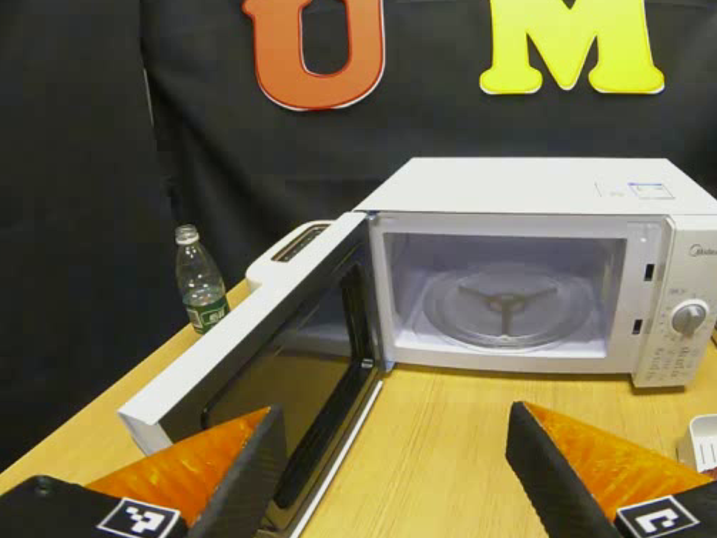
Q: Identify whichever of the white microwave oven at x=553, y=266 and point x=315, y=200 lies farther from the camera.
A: point x=315, y=200
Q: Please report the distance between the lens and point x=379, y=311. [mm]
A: 565
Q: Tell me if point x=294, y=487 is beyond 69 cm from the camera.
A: no
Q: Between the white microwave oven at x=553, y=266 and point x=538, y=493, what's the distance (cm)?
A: 62.8
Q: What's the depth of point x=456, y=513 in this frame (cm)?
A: 37.9
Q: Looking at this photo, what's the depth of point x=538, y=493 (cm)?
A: 11.3
